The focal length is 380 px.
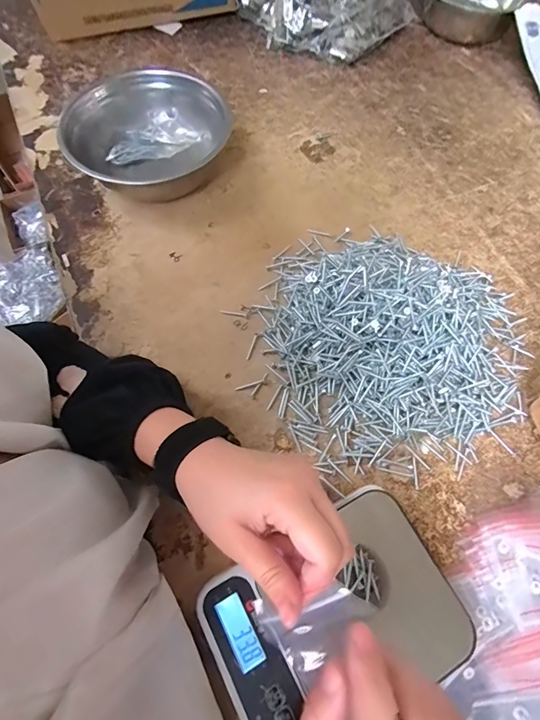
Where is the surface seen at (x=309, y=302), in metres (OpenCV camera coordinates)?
(0.043, -0.063, 0.419)

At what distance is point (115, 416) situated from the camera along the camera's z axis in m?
0.278

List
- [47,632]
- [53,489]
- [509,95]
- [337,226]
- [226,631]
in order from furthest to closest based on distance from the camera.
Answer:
[509,95], [337,226], [226,631], [53,489], [47,632]

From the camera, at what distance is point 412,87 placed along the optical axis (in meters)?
0.613

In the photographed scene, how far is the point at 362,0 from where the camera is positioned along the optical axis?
618 mm

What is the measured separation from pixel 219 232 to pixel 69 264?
185 millimetres

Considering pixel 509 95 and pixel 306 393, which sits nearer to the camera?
pixel 306 393

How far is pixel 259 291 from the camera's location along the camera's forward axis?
45.5cm

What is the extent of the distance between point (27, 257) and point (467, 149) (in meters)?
1.248

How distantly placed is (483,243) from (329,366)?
0.925ft

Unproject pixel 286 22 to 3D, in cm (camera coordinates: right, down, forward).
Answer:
(2.6, -54.5, 61.7)

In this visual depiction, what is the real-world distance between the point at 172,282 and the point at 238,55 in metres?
0.456

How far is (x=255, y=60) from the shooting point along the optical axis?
2.075ft

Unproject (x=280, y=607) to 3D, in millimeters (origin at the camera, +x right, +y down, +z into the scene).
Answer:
(6, 128, 198)

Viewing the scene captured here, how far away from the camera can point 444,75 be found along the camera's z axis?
0.627 metres

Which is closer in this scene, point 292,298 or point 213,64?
point 292,298

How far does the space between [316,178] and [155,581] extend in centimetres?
50.6

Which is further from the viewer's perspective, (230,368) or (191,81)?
(191,81)

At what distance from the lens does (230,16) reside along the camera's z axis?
2.263ft

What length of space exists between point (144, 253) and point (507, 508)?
0.480 metres

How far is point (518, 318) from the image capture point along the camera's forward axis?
1.484ft

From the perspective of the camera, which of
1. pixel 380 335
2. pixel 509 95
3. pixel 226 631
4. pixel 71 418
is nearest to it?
pixel 71 418

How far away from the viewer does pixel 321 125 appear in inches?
22.49
